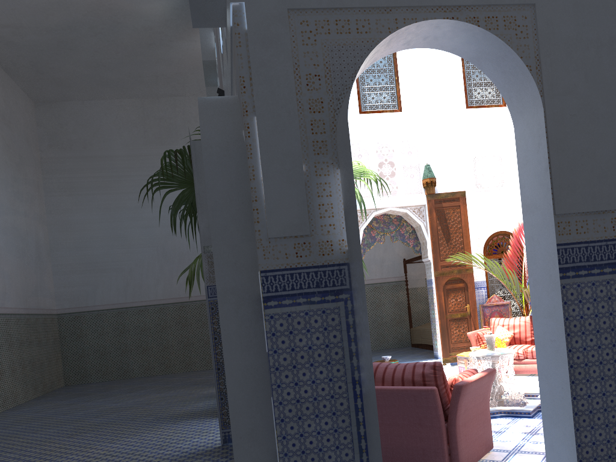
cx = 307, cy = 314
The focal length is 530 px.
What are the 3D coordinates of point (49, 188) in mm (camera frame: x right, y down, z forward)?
(-4715, -2293, 9616)

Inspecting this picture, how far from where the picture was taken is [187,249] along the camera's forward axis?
996cm

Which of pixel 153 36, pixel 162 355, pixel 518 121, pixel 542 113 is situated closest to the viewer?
pixel 542 113

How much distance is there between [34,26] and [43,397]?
5.33 m

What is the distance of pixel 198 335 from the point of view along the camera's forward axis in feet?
32.8

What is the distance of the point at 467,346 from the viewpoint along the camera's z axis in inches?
304

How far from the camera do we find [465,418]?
3.08m

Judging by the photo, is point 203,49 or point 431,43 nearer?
point 431,43

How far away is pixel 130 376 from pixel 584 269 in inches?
358

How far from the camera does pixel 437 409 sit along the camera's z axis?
2944mm

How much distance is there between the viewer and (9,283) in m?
7.72

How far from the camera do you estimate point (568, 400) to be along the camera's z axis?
173 centimetres

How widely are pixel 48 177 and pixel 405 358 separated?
7.17 m

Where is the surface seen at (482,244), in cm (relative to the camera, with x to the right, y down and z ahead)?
(261, -104, 786)

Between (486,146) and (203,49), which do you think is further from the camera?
(486,146)

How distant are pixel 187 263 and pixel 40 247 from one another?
2.52m

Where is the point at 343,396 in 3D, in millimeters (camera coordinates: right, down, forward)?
(120, 280, 1790)

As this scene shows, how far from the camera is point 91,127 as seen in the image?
9.73m

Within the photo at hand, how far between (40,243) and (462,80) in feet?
24.4

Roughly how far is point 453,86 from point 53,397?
25.1ft

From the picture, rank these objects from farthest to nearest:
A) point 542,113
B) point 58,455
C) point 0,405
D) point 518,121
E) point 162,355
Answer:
point 162,355 → point 0,405 → point 58,455 → point 518,121 → point 542,113

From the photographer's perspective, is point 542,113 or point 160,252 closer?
point 542,113

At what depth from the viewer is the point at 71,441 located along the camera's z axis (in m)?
4.67
